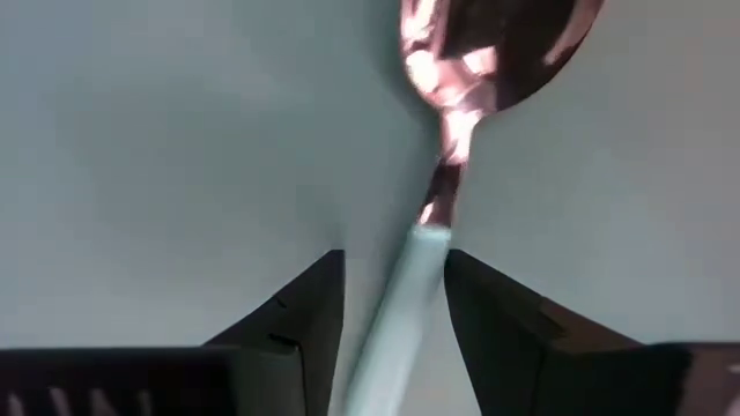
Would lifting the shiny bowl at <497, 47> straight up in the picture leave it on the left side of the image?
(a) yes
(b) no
(b)
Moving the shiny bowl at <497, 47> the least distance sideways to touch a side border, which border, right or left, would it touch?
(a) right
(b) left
(a)
